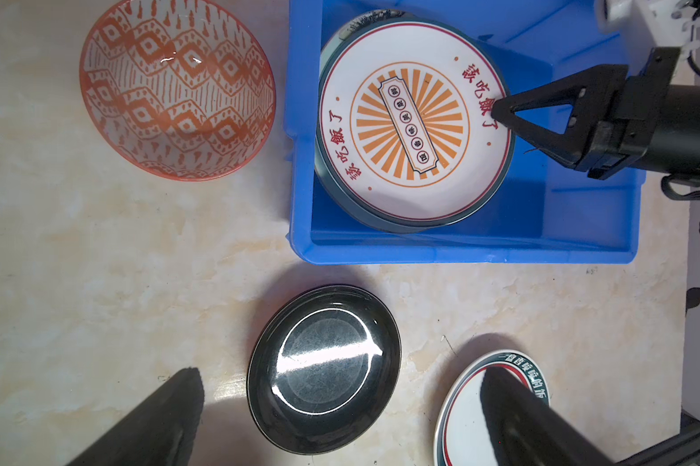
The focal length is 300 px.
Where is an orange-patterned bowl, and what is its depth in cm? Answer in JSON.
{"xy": [177, 85], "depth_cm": 23.7}
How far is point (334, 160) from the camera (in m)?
0.25
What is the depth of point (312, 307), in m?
0.27
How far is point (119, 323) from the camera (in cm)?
23.9
